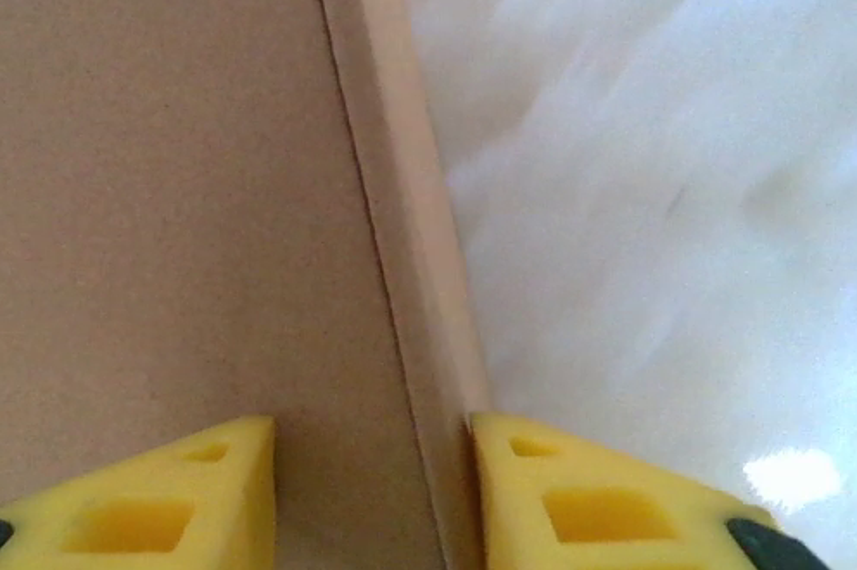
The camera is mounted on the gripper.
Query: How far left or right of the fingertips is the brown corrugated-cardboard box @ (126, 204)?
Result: It comes to 3.2 cm left.
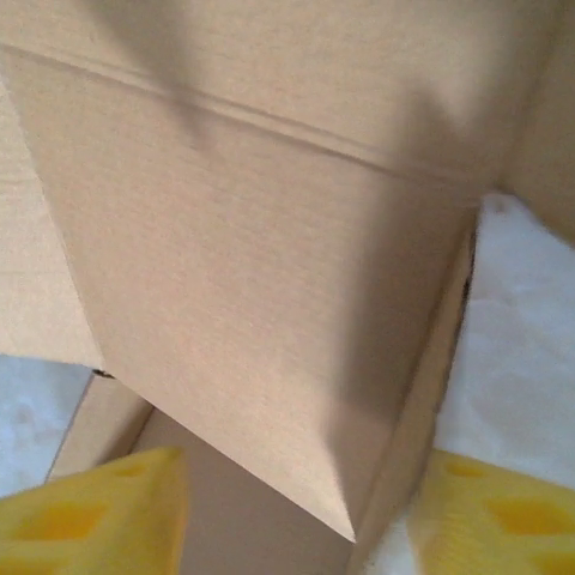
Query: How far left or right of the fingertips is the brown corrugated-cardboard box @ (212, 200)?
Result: It comes to 2.3 cm left.
